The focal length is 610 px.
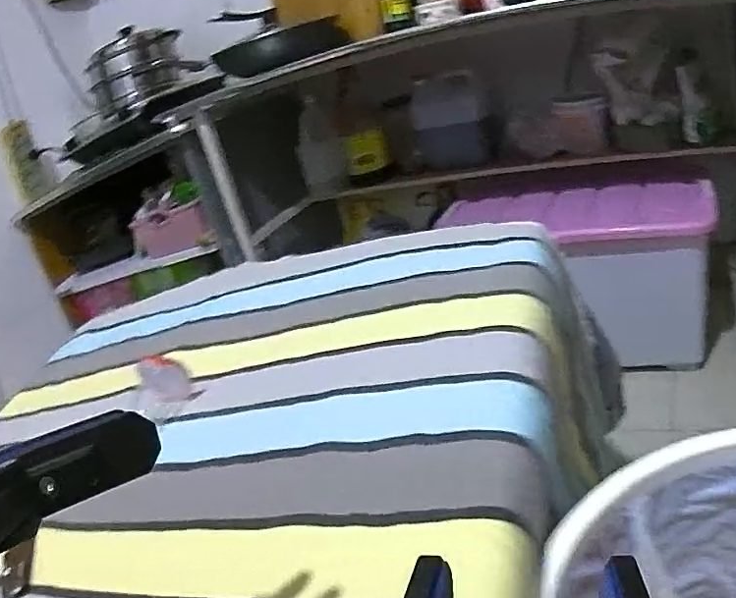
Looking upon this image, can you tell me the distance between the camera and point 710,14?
1026 mm

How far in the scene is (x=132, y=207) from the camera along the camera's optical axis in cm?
152.4

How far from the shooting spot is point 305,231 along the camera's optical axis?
4.919ft

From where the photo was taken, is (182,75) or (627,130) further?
(182,75)

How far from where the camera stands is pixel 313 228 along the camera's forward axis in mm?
1532

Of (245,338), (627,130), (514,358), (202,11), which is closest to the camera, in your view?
(514,358)

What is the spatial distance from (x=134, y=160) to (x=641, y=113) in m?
1.064

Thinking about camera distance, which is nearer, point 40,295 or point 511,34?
point 511,34

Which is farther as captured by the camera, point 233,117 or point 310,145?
point 310,145

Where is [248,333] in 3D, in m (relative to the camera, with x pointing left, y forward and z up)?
(0.103, 0.512, -0.026)

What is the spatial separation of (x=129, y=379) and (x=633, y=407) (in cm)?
86.5

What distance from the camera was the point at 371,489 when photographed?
281mm

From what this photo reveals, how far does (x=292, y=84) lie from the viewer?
4.865 ft

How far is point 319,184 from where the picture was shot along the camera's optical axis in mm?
1463

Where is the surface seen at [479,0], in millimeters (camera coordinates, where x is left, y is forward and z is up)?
(-188, 1142, 631)

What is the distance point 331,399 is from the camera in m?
0.369

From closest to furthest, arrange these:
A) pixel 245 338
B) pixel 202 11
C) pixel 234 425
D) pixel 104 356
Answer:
pixel 234 425 < pixel 245 338 < pixel 104 356 < pixel 202 11

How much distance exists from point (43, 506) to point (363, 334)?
30.9cm

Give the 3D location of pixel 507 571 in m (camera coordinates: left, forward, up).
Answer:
(-0.052, 0.214, -0.106)

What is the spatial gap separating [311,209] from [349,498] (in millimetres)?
1276

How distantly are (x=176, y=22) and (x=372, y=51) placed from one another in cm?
92.9

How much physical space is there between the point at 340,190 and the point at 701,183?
2.651 feet

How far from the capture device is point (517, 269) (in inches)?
17.81
